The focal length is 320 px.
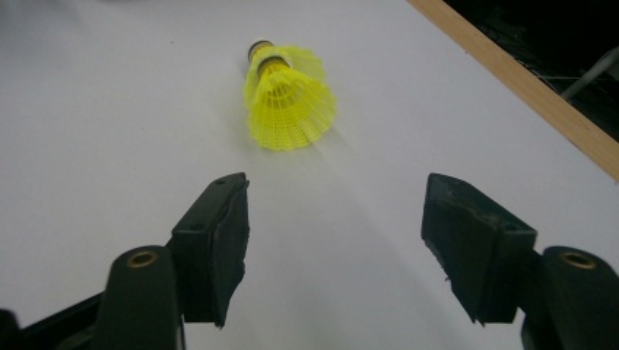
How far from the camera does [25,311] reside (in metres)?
0.162

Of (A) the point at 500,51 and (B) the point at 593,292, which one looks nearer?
(B) the point at 593,292

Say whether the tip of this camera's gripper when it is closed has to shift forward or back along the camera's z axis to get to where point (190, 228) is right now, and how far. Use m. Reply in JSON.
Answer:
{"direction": "back", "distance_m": 0.043}

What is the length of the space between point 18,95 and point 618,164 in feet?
1.816

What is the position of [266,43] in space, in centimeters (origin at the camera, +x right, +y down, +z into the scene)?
(-3.6, -11.1, 26.7)

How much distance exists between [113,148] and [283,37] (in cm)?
19.0

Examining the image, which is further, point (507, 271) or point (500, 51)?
point (500, 51)

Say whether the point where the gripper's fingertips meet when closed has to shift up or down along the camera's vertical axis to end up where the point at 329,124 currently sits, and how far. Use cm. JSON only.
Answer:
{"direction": "up", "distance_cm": 4.7}

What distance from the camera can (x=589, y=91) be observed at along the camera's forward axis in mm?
1416

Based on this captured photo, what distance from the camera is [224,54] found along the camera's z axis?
11.30 inches

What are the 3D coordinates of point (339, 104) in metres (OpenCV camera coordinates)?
(0.027, -0.063, 0.283)

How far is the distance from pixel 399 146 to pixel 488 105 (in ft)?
0.420

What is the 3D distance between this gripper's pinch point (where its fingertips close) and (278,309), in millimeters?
107

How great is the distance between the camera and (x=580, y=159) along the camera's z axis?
309 millimetres

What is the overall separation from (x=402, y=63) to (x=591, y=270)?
1.009ft

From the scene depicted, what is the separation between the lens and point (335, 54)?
1.044ft

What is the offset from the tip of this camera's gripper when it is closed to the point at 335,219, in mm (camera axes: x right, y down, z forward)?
(10, 25, 111)

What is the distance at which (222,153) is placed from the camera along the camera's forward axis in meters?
0.233

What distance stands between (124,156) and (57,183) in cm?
4.1

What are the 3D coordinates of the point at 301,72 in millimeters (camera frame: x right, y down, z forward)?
(-6, -80, 247)

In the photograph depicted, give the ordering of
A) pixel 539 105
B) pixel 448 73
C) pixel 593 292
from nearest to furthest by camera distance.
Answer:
pixel 593 292 → pixel 448 73 → pixel 539 105

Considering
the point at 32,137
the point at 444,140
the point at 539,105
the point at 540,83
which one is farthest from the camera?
the point at 540,83

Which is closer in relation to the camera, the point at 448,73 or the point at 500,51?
the point at 448,73

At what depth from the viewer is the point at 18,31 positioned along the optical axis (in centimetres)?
25.5

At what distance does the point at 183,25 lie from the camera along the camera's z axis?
0.297m

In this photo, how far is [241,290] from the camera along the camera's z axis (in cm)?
18.8

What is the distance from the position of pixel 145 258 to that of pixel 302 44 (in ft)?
0.957
